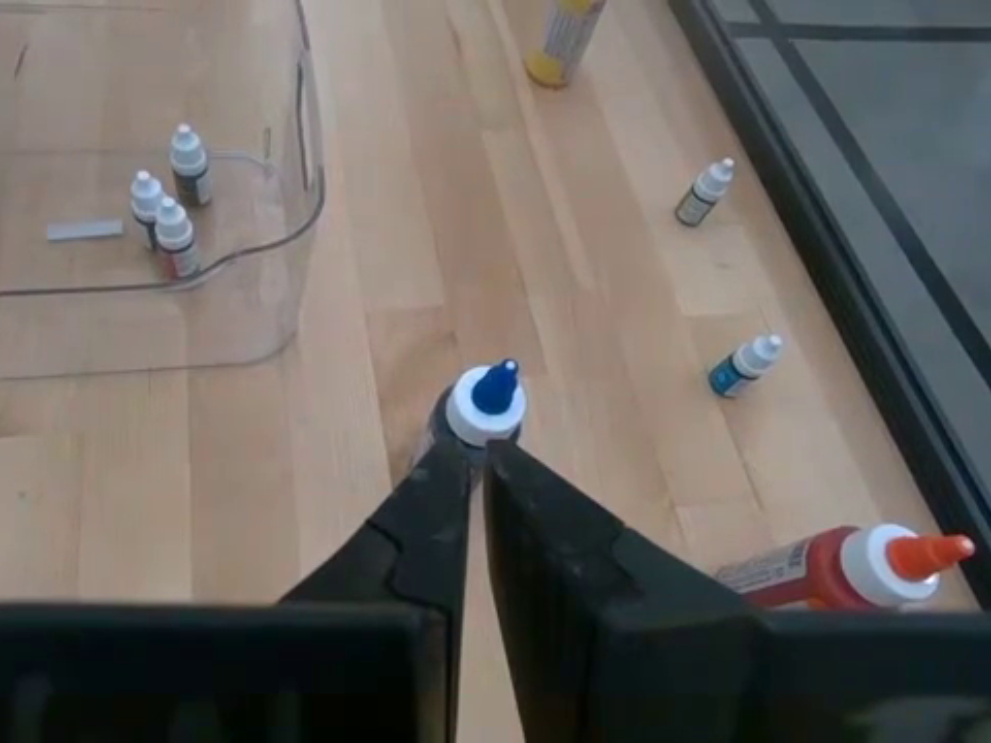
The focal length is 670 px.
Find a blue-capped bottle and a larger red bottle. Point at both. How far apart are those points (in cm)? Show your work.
Blue-capped bottle: pixel (752, 360), depth ≈ 33.6 cm
Larger red bottle: pixel (853, 568), depth ≈ 24.6 cm
Gap across the image ≈ 7.9 cm
Depth gap = 33.6 - 24.6 = 9.0 cm
Straight-line distance = sqrt(gap across the image^2 + depth gap^2) = sqrt(7.9^2 + 9.0^2) = 12.0 cm
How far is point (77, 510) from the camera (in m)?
0.285
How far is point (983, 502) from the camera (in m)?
0.344
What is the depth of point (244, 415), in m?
0.317
